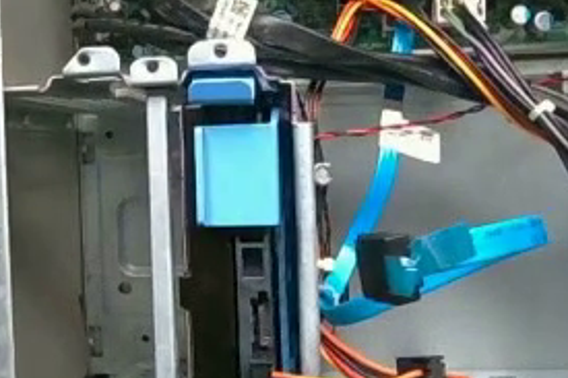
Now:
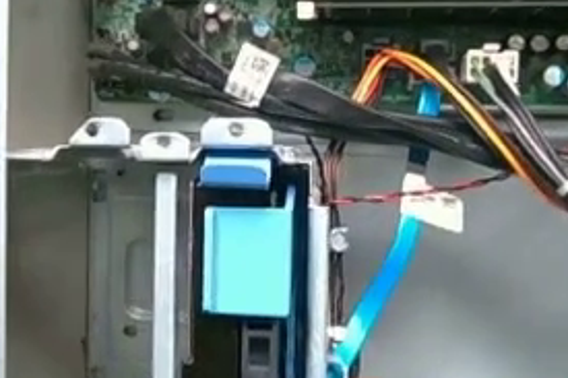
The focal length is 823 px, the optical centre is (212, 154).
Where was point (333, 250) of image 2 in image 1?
[318, 181]
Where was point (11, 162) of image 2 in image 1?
[8, 94]
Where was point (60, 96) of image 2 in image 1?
[47, 54]
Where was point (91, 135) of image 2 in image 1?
[84, 63]
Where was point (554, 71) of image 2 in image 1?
[520, 10]
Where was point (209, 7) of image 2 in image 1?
out of view
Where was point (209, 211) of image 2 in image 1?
[198, 130]
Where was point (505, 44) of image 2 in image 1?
out of view
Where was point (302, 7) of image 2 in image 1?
out of view
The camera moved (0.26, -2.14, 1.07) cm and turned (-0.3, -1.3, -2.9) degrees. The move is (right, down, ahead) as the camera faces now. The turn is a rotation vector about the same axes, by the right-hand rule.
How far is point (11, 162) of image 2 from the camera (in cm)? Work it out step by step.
In image 1: (8, 94)
Lens distortion: small
With the camera's turn undone = (8, 94) rotated by (0.3, 1.3, 2.9) degrees = (31, 80)
Shift in y = 80 - 162 = -82 px
Pixels from centre = 80 - 154 = -74 px
Depth = (focal length * move down - pixels from centre * move ahead) / shift = (823 * (-2.14) - (-74) * 1.07) / (-82) = (-1761.22 - (-79.18)) / (-82) = -1682.04 / (-82) = 20.5 cm
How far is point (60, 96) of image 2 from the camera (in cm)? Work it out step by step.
In image 1: (47, 54)
Lens distortion: small
With the camera's turn undone = (47, 54) rotated by (0.3, 1.3, 2.9) degrees = (72, 42)
Shift in y = 42 - 96 = -54 px
Pixels from centre = 42 - 154 = -112 px
Depth = (focal length * move down - pixels from centre * move ahead) / shift = (823 * (-2.14) - (-112) * 1.07) / (-54) = (-1761.22 - (-119.84)) / (-54) = -1641.38 / (-54) = 30.4 cm
